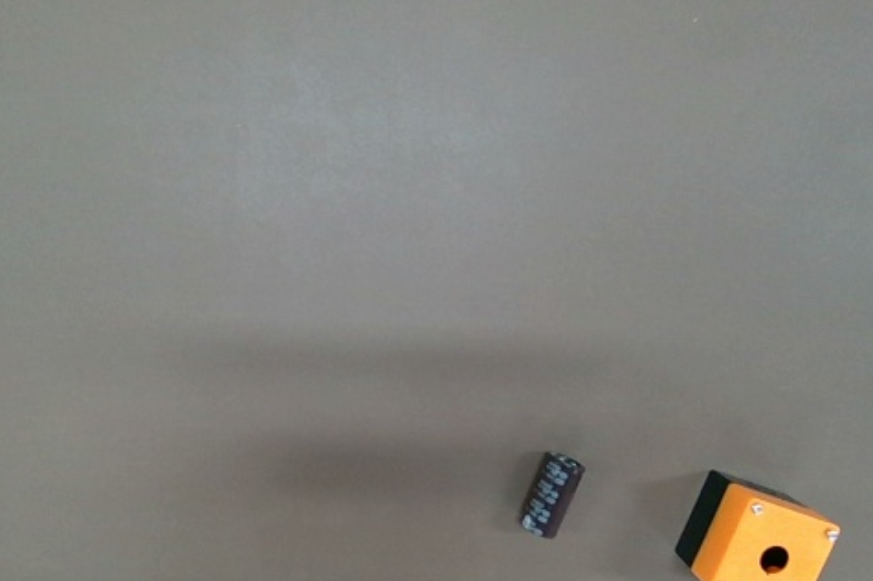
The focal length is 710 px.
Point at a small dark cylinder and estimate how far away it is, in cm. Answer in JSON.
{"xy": [551, 493], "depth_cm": 53.9}
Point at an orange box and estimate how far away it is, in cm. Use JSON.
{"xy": [763, 548], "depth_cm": 51.1}
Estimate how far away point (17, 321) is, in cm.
54.7
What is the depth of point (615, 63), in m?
0.512
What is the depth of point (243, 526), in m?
0.574
